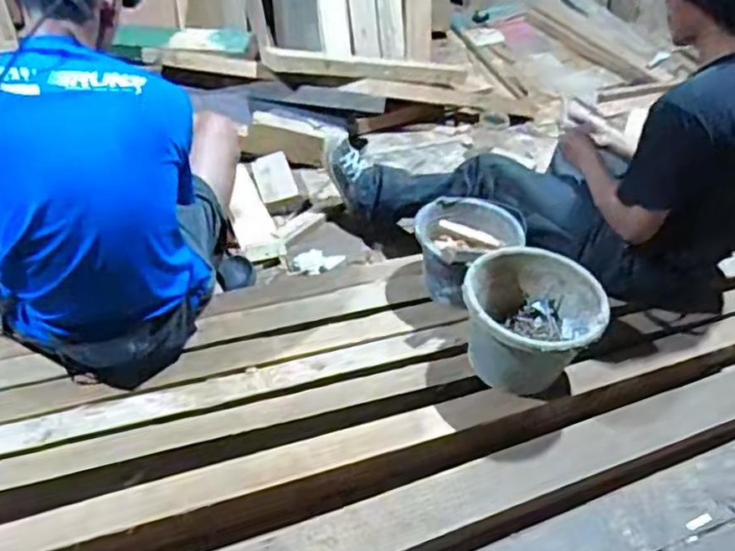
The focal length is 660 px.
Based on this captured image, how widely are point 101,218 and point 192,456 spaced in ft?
1.45

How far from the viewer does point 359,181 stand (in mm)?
1760

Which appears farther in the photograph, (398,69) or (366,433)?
(398,69)

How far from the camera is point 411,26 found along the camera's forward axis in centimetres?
255.7

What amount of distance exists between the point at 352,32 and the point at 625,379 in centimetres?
160.6

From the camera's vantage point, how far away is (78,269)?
111.3 cm

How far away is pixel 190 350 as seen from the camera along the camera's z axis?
1360 mm

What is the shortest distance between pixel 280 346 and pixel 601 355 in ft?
2.43

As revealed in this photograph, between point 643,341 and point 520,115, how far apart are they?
110.4 cm

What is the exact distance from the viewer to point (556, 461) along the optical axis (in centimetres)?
121.8

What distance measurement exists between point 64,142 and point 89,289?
241 millimetres

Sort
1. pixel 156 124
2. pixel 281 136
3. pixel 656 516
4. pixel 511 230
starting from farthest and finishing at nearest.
pixel 281 136 > pixel 511 230 > pixel 656 516 > pixel 156 124

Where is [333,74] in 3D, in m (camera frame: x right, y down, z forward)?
(-0.095, -0.590, 2.040)

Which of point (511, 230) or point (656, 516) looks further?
point (511, 230)

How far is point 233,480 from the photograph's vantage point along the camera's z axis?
1182 millimetres

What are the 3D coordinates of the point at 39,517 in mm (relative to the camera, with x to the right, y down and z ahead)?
(-541, 405, 1089)

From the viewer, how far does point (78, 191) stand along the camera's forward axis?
1.06 meters

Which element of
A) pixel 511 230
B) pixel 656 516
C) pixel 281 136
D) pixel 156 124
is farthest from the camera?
pixel 281 136

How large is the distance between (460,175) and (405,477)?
2.475 feet

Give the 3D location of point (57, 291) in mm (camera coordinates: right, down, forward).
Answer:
(-513, 31, 1131)

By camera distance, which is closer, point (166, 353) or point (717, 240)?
point (166, 353)

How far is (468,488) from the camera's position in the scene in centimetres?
116.0

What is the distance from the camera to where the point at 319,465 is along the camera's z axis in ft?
4.04
